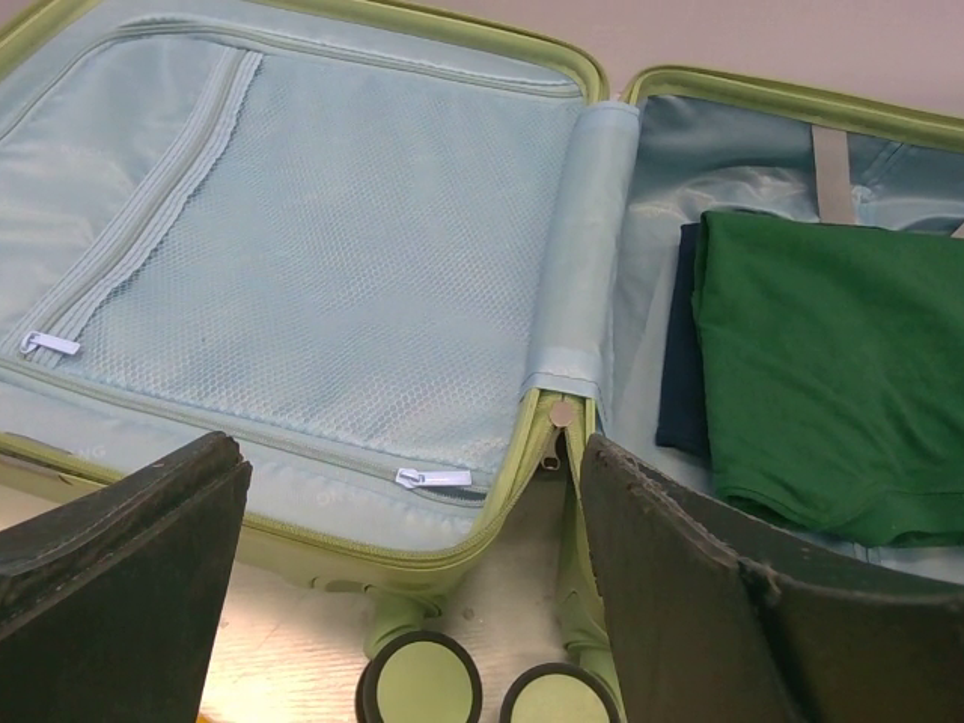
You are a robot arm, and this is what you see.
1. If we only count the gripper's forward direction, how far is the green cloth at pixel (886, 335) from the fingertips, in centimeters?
20.0cm
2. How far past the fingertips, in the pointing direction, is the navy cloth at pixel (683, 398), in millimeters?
182mm
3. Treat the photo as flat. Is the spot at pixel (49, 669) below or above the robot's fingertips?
below
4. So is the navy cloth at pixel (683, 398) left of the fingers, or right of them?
right
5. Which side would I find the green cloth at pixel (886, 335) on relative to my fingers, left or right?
right
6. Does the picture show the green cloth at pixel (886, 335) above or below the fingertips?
above
